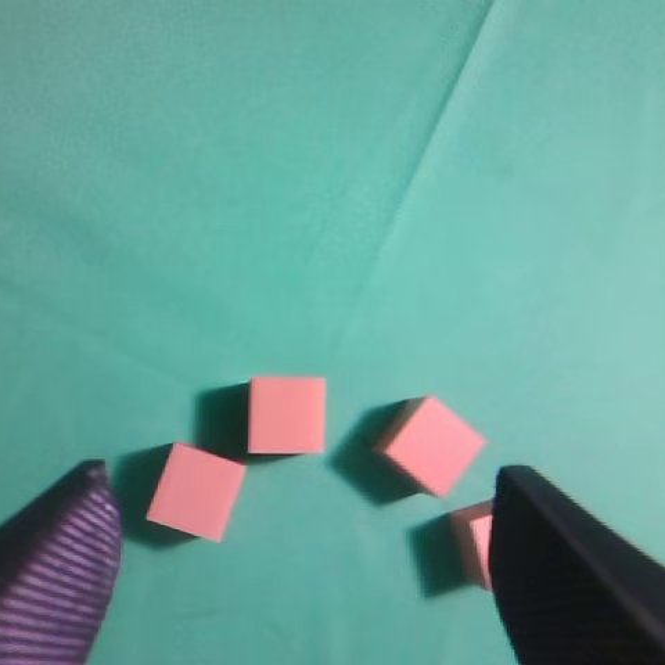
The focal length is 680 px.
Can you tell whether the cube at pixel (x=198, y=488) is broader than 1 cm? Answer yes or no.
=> Yes.
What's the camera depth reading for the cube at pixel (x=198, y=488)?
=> 26.7 cm.
